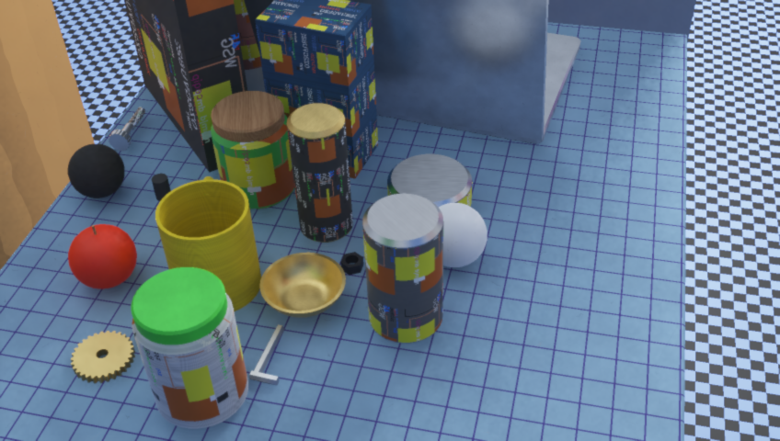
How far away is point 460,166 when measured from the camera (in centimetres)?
94.5

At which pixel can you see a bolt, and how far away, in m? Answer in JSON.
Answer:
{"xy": [123, 136], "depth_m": 1.028}

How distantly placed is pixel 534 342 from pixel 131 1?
22.84 inches

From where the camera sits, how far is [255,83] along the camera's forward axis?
1.100 metres

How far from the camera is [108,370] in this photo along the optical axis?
31.30 inches

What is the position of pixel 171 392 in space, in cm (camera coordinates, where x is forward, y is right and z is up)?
(72.1, -16.9, -13.3)

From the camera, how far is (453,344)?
0.814 m

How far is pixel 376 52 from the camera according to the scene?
99.3cm

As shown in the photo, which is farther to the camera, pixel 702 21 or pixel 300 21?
pixel 702 21

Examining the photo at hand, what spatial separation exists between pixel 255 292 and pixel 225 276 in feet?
0.162

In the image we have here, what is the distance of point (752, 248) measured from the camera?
77.57 inches

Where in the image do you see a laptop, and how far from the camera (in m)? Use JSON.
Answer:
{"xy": [466, 63], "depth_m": 0.961}

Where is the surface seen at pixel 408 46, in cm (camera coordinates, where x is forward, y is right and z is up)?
(96.9, 2.0, 18.1)

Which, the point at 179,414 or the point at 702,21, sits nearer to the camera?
the point at 179,414

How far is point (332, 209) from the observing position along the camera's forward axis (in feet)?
2.912

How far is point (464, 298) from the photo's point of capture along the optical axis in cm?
85.6

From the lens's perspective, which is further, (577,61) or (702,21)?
(702,21)

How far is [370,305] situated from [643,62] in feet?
1.770

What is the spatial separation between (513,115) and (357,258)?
0.248 meters
